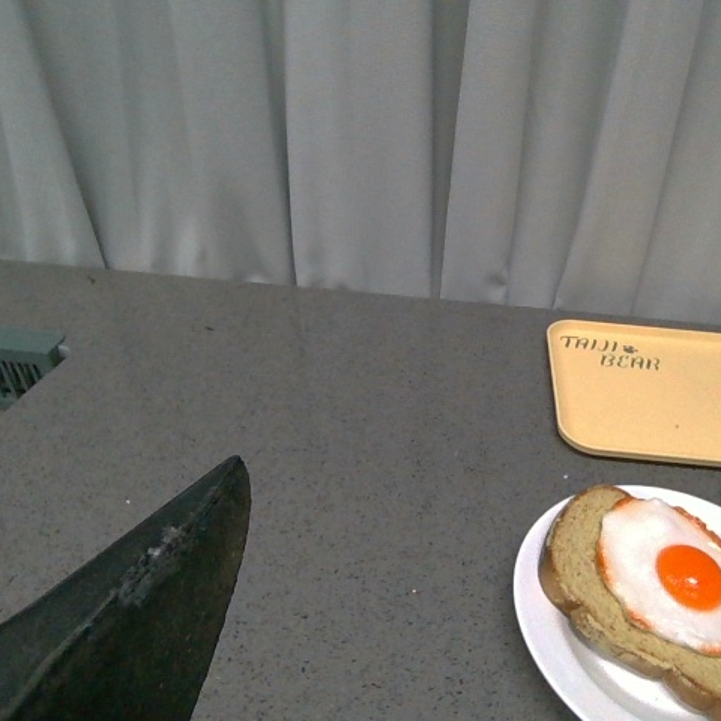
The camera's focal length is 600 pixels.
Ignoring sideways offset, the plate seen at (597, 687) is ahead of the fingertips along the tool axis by 12.0 cm.
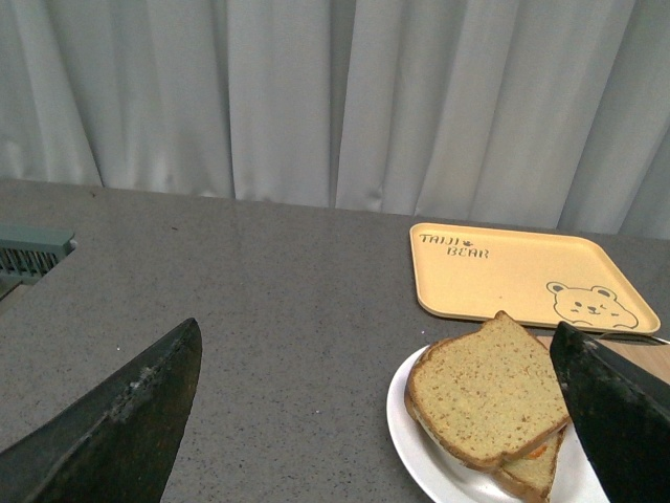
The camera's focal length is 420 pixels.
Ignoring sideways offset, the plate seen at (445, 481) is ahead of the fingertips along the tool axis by 11.4 cm.
